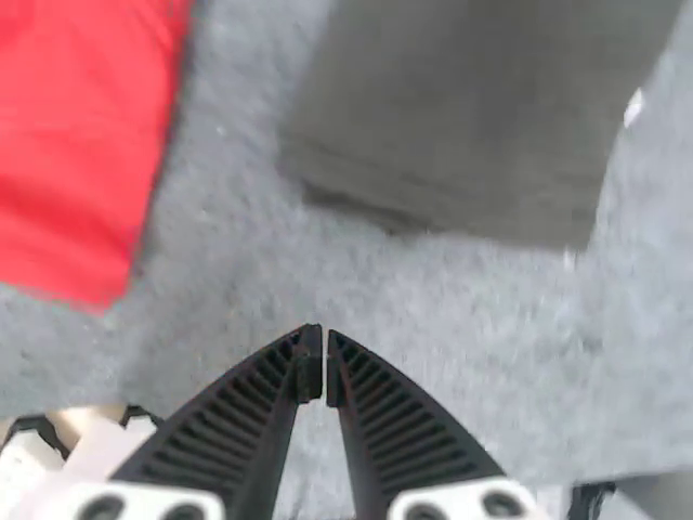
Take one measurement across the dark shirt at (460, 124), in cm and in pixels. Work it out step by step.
True size ≈ 15.5 cm
Edges: (284, 124), (622, 124)
Size in the image = 622 − 284 = 338 px
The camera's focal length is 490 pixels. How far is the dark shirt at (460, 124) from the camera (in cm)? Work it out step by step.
Depth = focal length × true size ÷ size in the image = 490 × 15.5 ÷ 338 = 22.5 cm
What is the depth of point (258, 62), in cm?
23.0
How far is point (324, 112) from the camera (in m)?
0.22
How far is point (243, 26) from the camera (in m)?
0.23
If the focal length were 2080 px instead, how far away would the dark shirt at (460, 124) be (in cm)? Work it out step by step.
Depth = focal length × true size ÷ size in the image = 2080 × 15.5 ÷ 338 = 95.4 cm
